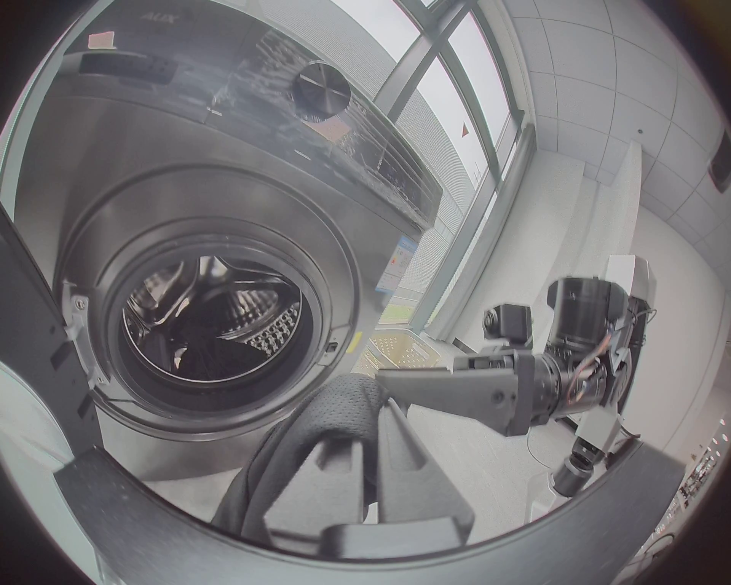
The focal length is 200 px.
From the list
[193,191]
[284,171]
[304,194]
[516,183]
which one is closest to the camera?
[193,191]

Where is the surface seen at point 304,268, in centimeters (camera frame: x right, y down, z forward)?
(-8.0, -3.2, 25.6)

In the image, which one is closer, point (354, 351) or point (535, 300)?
point (354, 351)

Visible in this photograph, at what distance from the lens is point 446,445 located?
0.80 m

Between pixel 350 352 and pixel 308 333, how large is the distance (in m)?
0.12

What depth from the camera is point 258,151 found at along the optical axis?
0.478 ft

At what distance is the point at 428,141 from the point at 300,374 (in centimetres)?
139.1

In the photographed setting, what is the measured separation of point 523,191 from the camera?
5.733 ft

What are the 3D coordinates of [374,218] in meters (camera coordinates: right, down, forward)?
(0.014, -0.106, 0.276)

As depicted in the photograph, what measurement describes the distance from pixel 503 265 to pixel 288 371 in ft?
7.62

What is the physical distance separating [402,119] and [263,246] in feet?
3.66

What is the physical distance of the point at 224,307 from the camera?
46.3 cm

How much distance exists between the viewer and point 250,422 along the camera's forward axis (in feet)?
1.06

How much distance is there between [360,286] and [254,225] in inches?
7.67

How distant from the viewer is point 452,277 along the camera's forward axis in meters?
1.87

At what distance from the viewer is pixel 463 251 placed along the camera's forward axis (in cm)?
180.1

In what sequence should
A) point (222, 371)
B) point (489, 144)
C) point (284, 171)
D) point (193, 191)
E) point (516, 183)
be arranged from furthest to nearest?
point (516, 183), point (489, 144), point (222, 371), point (284, 171), point (193, 191)

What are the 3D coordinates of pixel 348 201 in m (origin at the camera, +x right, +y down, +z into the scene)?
(-0.020, -0.114, 0.237)

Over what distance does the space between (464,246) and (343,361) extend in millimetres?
1810

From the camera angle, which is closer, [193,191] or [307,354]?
[193,191]

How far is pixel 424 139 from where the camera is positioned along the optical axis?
1.00 m

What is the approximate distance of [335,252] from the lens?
0.27 m

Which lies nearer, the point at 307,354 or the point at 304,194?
the point at 304,194
